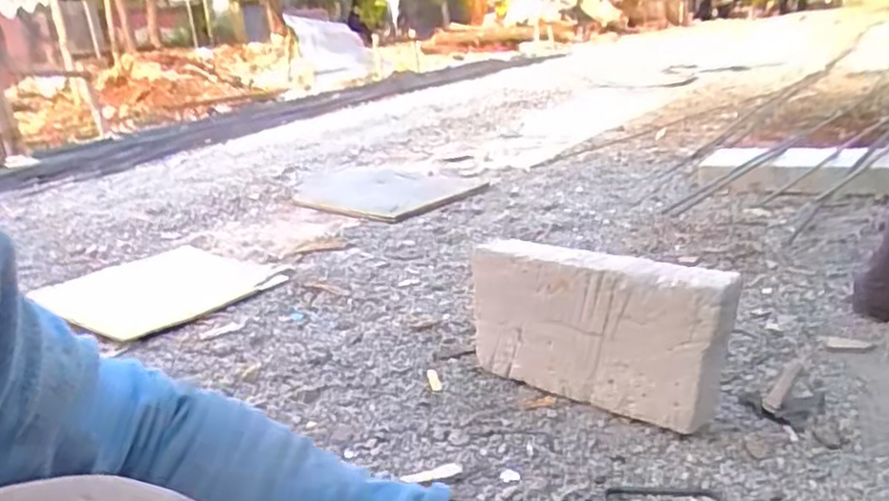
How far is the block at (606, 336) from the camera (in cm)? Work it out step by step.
Endpoints: (473, 317), (725, 355)
Physical size ≈ 33.9 cm
Size in the image = sqrt((725 - 473)^2 + (355 - 317)^2) = 255 px
Focal length ≈ 680 px
Distance = focal length * physical size / size in the image = 680 * 33.9 / 255 = 90.4 cm
